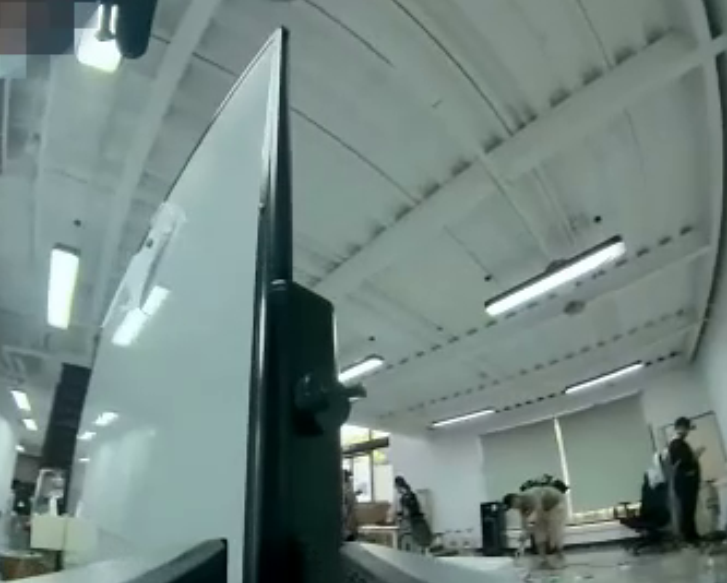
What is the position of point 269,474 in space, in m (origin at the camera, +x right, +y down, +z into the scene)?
(-0.031, 0.063, 0.097)

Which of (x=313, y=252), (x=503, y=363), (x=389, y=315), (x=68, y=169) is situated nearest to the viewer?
(x=68, y=169)

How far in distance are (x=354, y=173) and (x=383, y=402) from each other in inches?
141.57

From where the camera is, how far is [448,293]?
9.932ft

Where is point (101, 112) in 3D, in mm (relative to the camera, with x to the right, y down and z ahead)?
(-1225, -1002, 1303)

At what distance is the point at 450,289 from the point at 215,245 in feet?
9.519

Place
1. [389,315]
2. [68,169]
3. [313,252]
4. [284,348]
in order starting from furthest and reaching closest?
[389,315] → [313,252] → [68,169] → [284,348]

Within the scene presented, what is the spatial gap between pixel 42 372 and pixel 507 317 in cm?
573.3

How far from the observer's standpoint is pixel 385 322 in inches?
129.56

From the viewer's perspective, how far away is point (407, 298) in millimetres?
3010

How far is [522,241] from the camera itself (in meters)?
2.570

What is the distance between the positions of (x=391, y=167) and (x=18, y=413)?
5.825m

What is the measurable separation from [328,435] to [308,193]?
80.87 inches

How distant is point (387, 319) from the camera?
129.10 inches

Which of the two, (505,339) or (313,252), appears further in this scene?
(505,339)

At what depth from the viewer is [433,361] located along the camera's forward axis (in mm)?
3811

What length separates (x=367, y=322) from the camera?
10.731 feet

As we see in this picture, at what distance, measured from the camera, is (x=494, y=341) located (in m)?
3.434

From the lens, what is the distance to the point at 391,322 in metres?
3.307

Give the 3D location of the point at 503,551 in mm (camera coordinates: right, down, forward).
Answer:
(2471, 3874, 4136)

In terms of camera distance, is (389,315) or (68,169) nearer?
(68,169)

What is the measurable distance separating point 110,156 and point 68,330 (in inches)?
92.71

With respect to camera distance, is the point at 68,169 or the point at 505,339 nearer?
the point at 68,169
